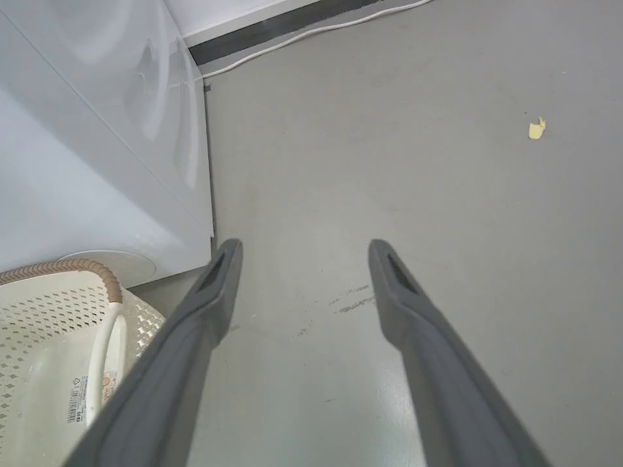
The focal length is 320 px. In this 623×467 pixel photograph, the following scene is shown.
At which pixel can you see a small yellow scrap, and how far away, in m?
(537,129), 0.471 m

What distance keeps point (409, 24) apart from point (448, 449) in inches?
29.50

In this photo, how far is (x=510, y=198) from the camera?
1.410 feet

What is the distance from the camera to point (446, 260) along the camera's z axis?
0.41m

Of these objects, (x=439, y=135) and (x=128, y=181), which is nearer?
(x=128, y=181)

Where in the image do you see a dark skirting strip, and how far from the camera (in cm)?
(285, 23), 66.6 cm

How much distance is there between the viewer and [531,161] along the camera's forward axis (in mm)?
449

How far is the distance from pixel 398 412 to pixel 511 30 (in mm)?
660

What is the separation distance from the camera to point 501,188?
1.438 ft

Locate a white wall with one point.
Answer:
(220, 11)

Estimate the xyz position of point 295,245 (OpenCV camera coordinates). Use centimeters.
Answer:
(-2.4, 1.6, 45.3)

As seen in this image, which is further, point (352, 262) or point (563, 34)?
point (563, 34)

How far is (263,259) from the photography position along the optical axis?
45.2cm

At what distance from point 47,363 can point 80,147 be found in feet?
1.23

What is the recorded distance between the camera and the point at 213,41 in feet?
2.20

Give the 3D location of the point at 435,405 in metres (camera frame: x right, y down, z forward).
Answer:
(0.024, 0.034, 0.063)

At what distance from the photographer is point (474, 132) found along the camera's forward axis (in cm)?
48.8

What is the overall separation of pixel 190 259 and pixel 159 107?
0.668 feet

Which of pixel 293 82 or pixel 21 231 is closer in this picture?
pixel 21 231

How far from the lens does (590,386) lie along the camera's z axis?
317 mm
